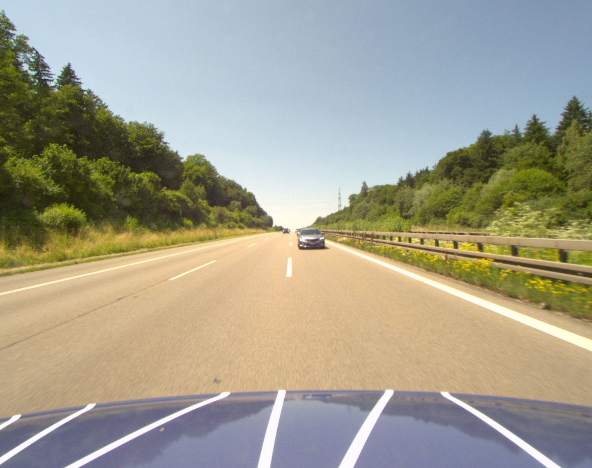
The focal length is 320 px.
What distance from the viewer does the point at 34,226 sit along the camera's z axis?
1977 centimetres

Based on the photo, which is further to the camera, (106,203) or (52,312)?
(106,203)

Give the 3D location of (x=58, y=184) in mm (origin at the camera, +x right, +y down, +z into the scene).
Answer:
(-19320, -4003, 24745)

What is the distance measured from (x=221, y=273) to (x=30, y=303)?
5789 millimetres

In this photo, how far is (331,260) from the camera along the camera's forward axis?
15420mm

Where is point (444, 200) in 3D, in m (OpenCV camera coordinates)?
(34.83, -7.88, 76.98)

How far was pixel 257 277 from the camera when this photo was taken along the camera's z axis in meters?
10.7

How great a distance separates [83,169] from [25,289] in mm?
22680

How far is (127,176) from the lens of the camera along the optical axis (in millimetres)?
35284

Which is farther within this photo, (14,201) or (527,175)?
(527,175)

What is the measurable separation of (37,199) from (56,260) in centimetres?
826

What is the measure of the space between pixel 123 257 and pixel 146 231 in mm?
14951

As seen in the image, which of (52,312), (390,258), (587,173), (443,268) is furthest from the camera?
(587,173)

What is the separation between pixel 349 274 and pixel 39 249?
18.0 m

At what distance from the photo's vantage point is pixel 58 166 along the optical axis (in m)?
25.1

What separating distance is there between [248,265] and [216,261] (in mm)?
3065

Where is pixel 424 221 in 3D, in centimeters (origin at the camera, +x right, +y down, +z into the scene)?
(3101, -308, 7954)

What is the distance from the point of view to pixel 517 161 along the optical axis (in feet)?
213

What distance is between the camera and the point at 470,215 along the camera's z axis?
191 feet

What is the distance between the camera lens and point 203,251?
23.9 m

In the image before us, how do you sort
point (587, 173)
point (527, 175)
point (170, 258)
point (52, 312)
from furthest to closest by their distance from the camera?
point (527, 175)
point (587, 173)
point (170, 258)
point (52, 312)

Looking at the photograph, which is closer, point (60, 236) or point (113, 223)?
point (60, 236)

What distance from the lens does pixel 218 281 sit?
10150 millimetres
